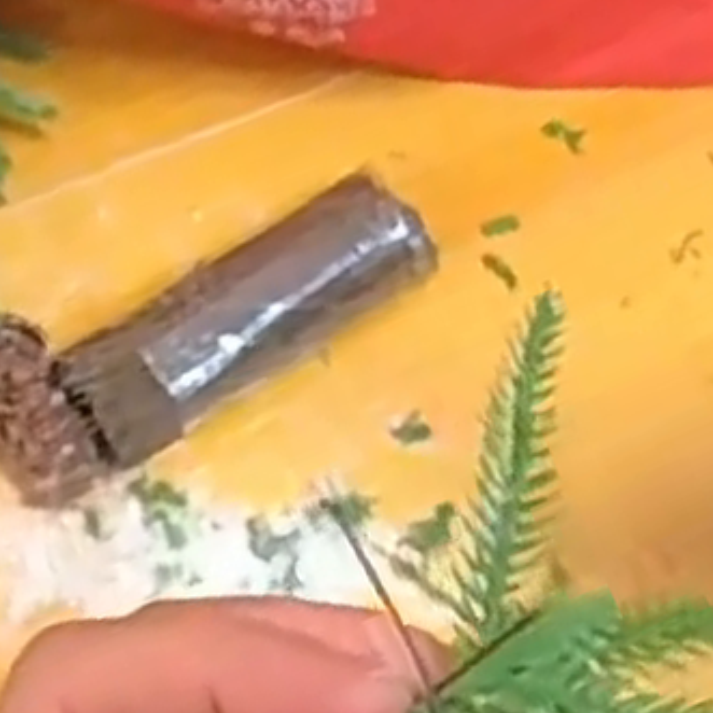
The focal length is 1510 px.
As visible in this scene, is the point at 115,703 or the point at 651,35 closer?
the point at 115,703

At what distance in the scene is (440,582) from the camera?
40.8cm

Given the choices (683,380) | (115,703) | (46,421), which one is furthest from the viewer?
(683,380)

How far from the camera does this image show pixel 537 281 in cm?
45.5

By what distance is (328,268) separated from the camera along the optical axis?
418 millimetres

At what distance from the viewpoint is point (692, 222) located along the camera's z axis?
1.523ft

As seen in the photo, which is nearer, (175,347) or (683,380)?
(175,347)

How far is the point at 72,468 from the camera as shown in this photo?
39.9cm

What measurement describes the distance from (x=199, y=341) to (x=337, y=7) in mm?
100

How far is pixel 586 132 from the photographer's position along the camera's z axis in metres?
0.48

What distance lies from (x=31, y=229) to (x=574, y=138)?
0.17 meters

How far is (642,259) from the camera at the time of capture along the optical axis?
18.11 inches

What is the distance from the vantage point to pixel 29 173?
1.515 feet

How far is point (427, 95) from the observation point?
477 mm

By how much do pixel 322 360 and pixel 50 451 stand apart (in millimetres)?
84

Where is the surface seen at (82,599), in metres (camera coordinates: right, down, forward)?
(-0.072, 0.064, 0.399)

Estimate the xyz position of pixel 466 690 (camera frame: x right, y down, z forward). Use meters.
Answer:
(0.013, 0.039, 0.178)

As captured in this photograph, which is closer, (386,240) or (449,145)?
(386,240)

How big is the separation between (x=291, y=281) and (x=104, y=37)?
12.7 cm

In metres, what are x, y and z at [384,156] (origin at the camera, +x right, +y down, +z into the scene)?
(0.009, -0.063, 0.471)

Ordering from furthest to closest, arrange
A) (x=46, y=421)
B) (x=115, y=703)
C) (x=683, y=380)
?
(x=683, y=380)
(x=46, y=421)
(x=115, y=703)

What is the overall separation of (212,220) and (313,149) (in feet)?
0.13

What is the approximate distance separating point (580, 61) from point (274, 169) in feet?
0.34
